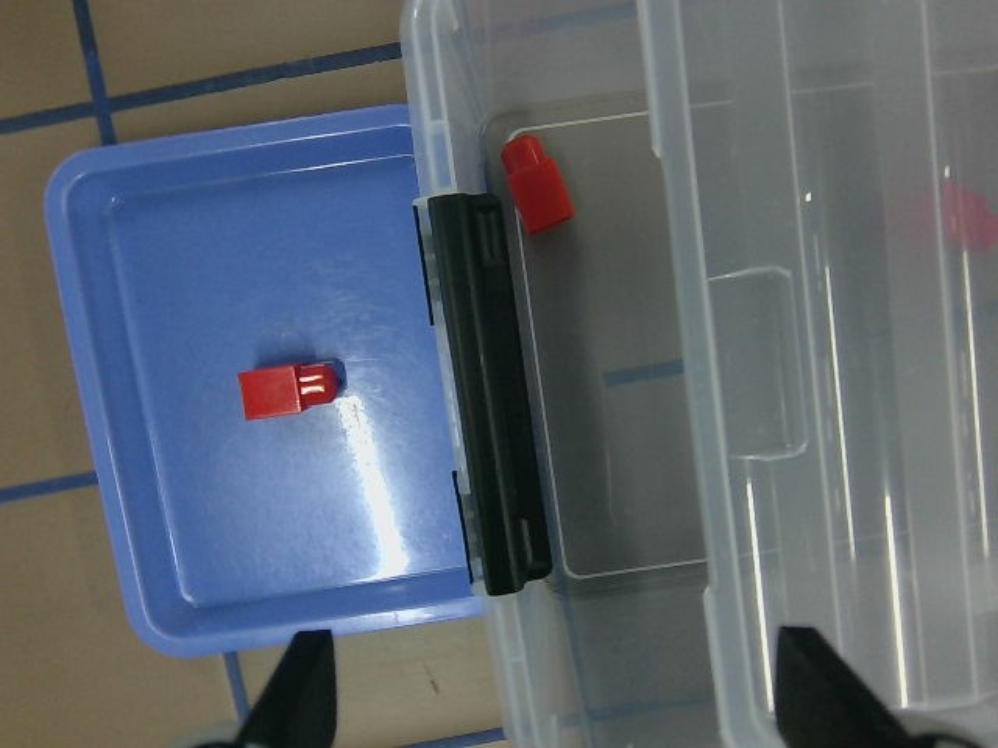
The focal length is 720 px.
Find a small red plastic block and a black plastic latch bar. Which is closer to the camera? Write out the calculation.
Small red plastic block: pixel (538, 190), depth ≈ 44.0 cm
Black plastic latch bar: pixel (465, 222), depth ≈ 30.9 cm
Compare the depths: 30.9 < 44.0
Answer: black plastic latch bar
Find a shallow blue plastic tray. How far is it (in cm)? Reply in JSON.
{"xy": [223, 253], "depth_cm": 47.9}
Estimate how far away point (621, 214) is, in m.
0.474
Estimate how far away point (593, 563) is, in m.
0.499
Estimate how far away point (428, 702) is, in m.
0.510
